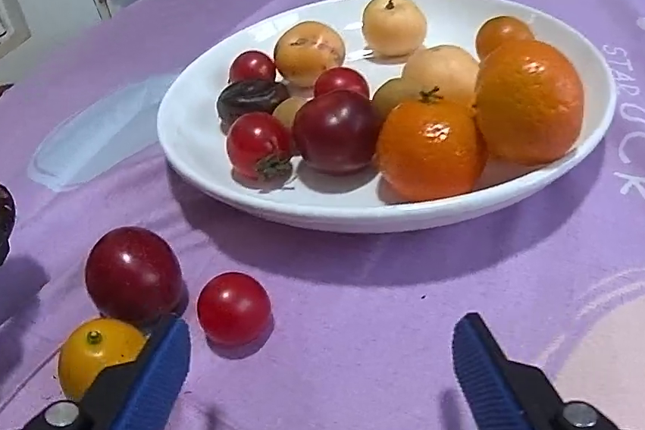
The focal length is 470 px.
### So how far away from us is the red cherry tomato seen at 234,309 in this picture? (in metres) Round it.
around 0.16 metres

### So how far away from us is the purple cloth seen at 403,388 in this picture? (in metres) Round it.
around 0.15 metres

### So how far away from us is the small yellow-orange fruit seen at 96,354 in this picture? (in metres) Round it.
around 0.14 metres

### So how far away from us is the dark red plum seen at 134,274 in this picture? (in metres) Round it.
around 0.17 metres

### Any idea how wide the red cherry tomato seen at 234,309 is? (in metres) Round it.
around 0.03 metres

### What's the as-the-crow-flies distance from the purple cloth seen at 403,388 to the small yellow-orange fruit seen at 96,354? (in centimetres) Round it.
around 10 centimetres

